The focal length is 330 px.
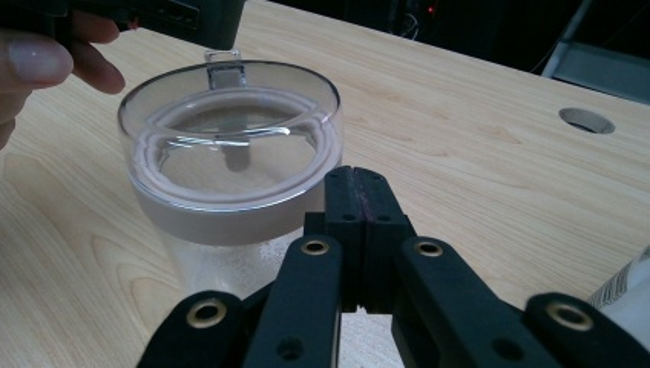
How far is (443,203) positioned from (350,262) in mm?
177

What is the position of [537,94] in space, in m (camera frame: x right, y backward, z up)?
(0.239, -0.372, 0.101)

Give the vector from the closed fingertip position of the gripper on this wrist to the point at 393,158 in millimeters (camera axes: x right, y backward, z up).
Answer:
(47, -159, 27)

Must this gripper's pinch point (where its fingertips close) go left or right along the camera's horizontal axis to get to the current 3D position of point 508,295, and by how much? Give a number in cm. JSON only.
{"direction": "right", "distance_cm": 9.3}

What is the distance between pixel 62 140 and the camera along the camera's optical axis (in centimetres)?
27.1

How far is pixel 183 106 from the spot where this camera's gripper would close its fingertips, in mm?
83

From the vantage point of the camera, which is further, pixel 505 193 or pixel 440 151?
pixel 440 151

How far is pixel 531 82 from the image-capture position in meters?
0.396

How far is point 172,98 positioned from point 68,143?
0.636ft

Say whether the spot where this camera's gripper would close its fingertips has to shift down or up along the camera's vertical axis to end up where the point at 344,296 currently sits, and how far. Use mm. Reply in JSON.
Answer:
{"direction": "down", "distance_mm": 20}

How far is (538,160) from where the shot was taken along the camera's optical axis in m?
0.280

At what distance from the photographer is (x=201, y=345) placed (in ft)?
0.164

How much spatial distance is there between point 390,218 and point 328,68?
0.352m

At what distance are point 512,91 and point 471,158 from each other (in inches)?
6.16

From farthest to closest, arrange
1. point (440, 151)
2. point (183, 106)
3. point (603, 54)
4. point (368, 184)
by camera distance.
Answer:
point (603, 54) → point (440, 151) → point (183, 106) → point (368, 184)

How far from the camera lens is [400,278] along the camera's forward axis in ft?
0.238

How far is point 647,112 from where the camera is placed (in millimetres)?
351

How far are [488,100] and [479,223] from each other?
0.188 metres

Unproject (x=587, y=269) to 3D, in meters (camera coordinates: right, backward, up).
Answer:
(0.159, -0.200, -0.052)

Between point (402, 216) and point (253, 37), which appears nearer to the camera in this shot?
point (402, 216)

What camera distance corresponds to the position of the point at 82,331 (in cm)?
15.9

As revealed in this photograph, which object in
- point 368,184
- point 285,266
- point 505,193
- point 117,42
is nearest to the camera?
point 285,266

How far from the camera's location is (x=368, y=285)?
0.258 feet

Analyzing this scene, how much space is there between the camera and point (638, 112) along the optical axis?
0.350 meters

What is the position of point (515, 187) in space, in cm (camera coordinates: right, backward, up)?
(14.5, -25.2, -0.3)

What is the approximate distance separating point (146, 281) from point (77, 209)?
0.083m

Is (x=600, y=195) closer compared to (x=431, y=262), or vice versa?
(x=431, y=262)
